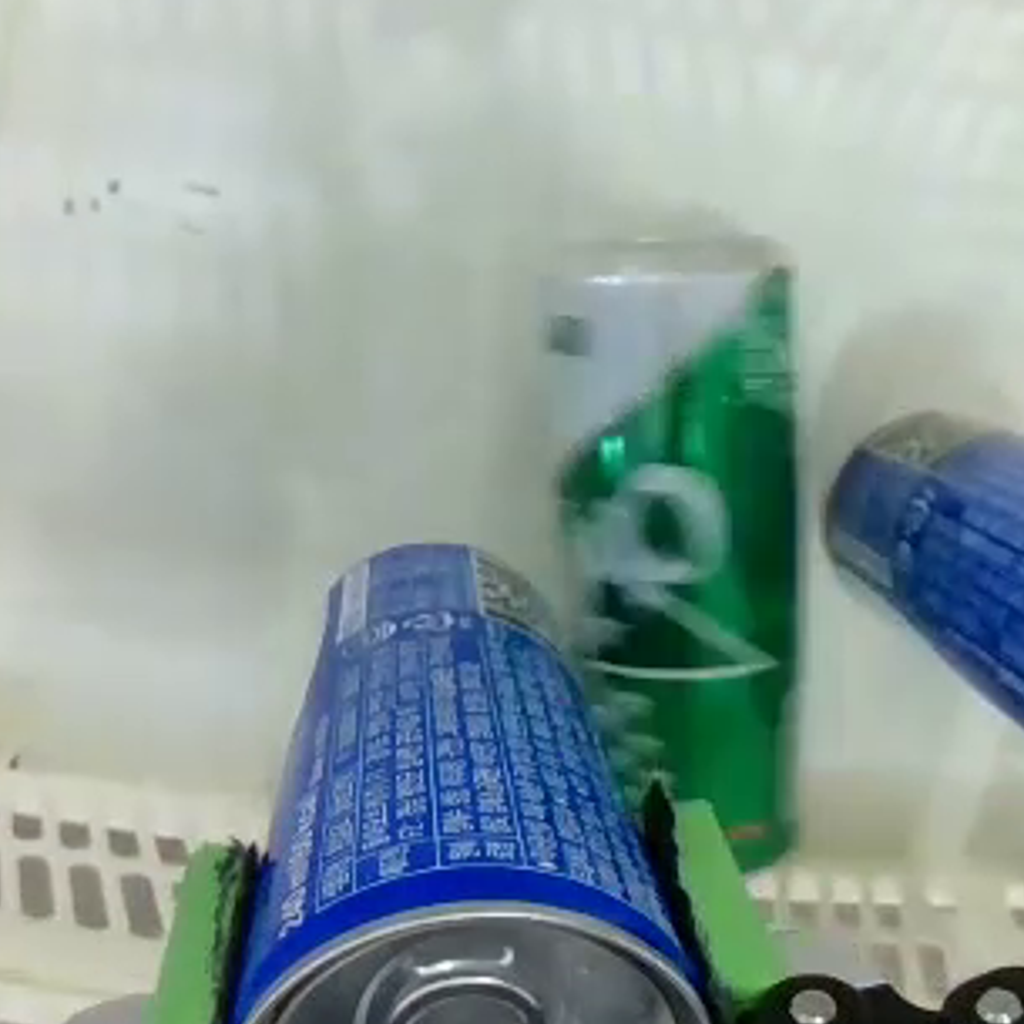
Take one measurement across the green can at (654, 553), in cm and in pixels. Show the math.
Real span ≈ 4.2 cm
Endpoints: (574, 556), (795, 550)
Span in pixels = √((795 - 574)² + (556 - 550)²) = 221 px
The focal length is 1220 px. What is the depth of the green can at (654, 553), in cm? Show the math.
Depth = focal length · real span / span in pixels = 1220 · 4.2 / 221 = 23.2 cm
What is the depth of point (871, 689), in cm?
28.7
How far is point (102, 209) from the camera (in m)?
0.267
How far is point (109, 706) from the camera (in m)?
0.287
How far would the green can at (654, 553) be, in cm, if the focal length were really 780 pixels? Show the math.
Depth = focal length · real span / span in pixels = 780 · 4.2 / 221 = 14.8 cm
